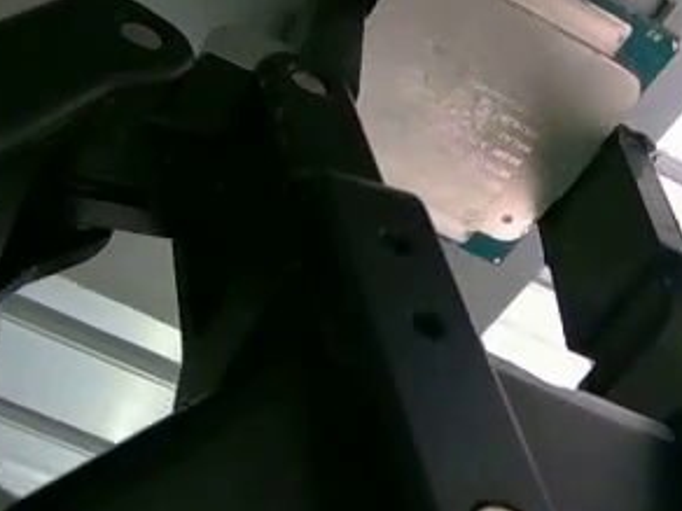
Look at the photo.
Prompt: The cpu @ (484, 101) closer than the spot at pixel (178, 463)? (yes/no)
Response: no

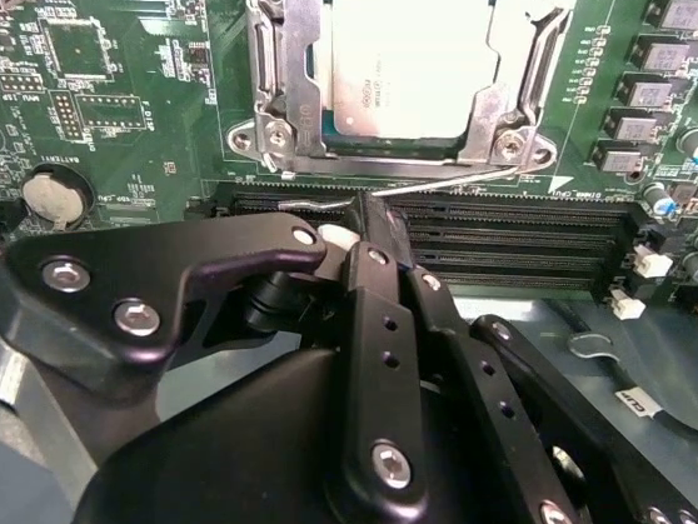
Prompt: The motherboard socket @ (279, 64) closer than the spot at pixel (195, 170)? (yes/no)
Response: yes

